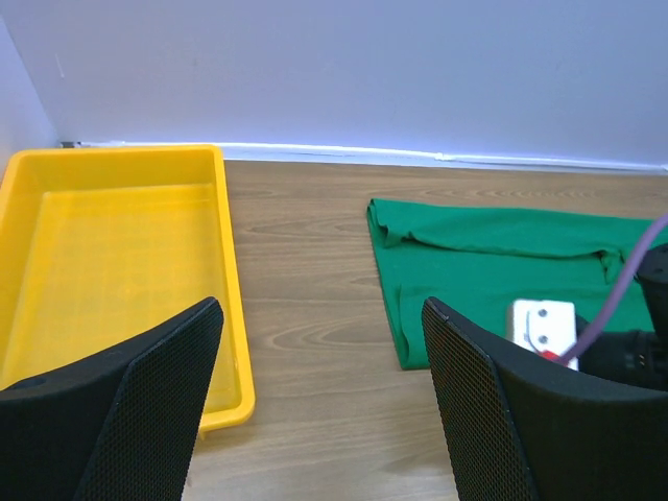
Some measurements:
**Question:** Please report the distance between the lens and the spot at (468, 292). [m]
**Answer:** about 0.546 m

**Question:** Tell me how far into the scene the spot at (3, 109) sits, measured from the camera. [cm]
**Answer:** about 48.6 cm

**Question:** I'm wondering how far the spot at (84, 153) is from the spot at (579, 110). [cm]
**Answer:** about 79.1 cm

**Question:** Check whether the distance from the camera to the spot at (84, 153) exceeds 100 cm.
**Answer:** nope

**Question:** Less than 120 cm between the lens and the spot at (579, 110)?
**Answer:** yep

